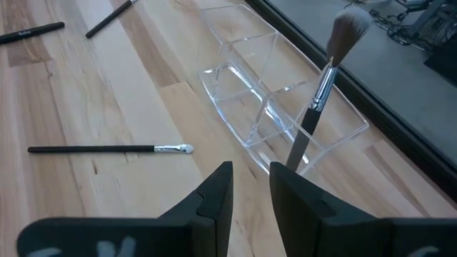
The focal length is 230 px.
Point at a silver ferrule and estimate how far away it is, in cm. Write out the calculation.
Position in the image: (330, 71)
Edges: (316, 110), (332, 67)
Apparent size = sqrt((332 - 316)^2 + (110 - 67)^2) = 46 px
Actual size ≈ 3.2 cm
Distance = focal length * actual size / apparent size = 230 * 3.2 / 46 = 16.0 cm
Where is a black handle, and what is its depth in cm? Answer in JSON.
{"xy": [13, 36], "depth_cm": 26.7}
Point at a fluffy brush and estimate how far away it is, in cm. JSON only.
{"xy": [353, 20], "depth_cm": 15.4}
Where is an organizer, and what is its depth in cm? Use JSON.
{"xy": [259, 79], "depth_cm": 30.4}
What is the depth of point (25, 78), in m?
0.242
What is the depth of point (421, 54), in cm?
217.2
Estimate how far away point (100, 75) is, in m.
0.262
